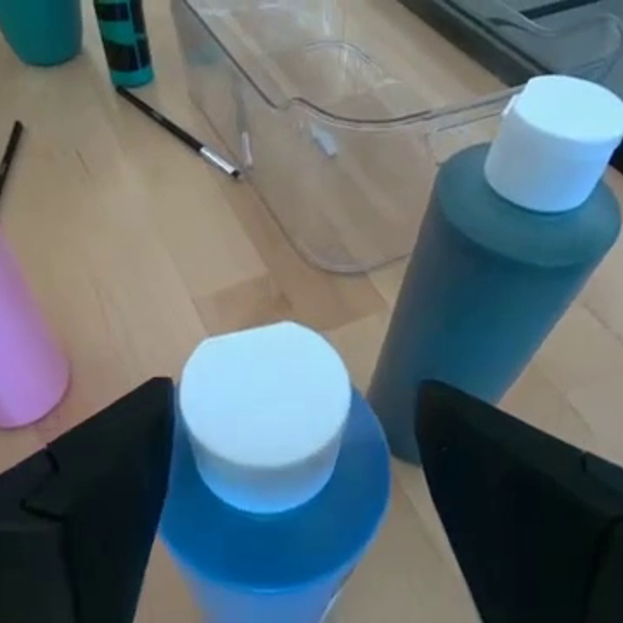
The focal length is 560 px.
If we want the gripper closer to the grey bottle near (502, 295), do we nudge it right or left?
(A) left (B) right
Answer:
B
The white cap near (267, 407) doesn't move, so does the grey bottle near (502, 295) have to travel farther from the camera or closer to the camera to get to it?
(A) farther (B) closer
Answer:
B
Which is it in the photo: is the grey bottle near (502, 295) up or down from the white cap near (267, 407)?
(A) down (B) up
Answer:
B
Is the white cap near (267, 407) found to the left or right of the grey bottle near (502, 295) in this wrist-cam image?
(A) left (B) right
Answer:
A
